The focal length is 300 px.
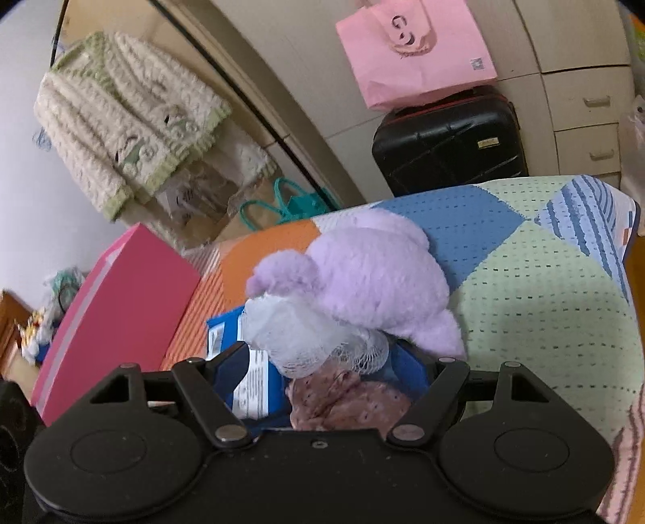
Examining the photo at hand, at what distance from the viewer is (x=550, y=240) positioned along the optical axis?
137 mm

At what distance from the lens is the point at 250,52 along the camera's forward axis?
2.791ft

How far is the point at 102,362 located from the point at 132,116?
2.739ft

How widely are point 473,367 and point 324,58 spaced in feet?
2.745

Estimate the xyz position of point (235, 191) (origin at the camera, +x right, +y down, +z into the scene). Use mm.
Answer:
(-390, -412, 1328)

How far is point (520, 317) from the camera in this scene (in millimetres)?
125

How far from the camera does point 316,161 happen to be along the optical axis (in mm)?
1129

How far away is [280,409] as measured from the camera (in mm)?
150

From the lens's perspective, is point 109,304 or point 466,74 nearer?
point 109,304

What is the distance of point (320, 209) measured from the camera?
3.171ft

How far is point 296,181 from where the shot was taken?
48.22 inches

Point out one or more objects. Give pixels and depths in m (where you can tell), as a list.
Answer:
- white mesh puff [298,335]
- purple plush [371,278]: 0.118 m

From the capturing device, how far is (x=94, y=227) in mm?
1158

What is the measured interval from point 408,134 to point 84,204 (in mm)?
1442

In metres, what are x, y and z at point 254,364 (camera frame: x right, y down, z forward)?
(-0.040, 0.053, 0.177)

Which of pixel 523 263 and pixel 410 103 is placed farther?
pixel 410 103

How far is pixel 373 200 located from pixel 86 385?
1003mm

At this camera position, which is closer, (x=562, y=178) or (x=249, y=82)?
(x=562, y=178)
